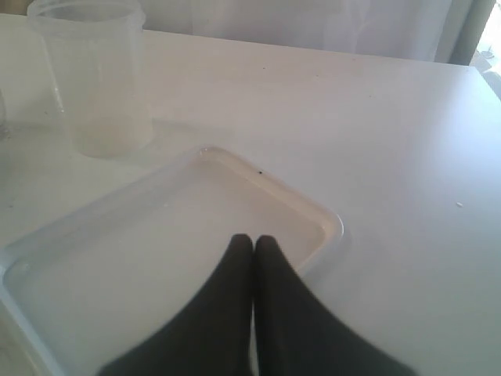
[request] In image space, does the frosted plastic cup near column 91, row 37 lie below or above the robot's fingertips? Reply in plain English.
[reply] In the 2D image, the frosted plastic cup near column 91, row 37 is above the robot's fingertips.
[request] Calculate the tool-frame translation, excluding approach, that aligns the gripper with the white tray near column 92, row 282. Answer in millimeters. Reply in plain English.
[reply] To center the white tray near column 92, row 282 on the tool axis, the gripper moves 107 mm left and 90 mm down.
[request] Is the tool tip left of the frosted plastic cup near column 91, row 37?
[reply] No
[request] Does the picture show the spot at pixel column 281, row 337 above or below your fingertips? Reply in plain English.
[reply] The spot at pixel column 281, row 337 appears below the fingertips in the picture.
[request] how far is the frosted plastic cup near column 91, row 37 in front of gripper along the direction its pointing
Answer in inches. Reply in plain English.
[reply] Depth-wise, along the approach, the frosted plastic cup near column 91, row 37 lies in front of the fingers by 8.6 in.
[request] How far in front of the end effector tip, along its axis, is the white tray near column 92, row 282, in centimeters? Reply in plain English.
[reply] Depth-wise, along the approach, the white tray near column 92, row 282 lies in front of the fingers by 12.3 cm.
